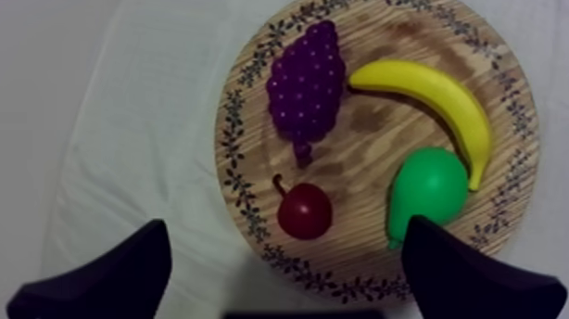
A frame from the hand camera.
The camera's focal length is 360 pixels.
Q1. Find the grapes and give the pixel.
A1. (308, 78)

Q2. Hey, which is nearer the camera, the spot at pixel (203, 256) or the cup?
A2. I can't see the cup here.

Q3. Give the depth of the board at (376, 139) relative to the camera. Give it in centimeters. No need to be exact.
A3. 34 cm.

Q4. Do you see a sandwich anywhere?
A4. No.

